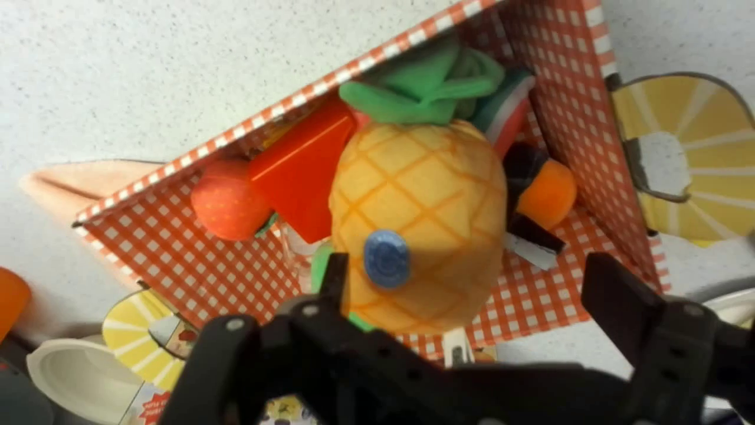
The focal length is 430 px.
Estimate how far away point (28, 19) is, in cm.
26.8
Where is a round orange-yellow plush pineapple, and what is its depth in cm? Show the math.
Position in the image: (417, 190)
Endpoints: (415, 125), (421, 333)
Size in the image = sqrt((421 - 415)**2 + (333 - 125)**2) = 208 px
Real size ~ 8.8 cm
Distance = focal length * real size / size in the image = 430 * 8.8 / 208 = 18.2 cm
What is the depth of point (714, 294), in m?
0.346
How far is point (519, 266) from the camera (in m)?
0.275
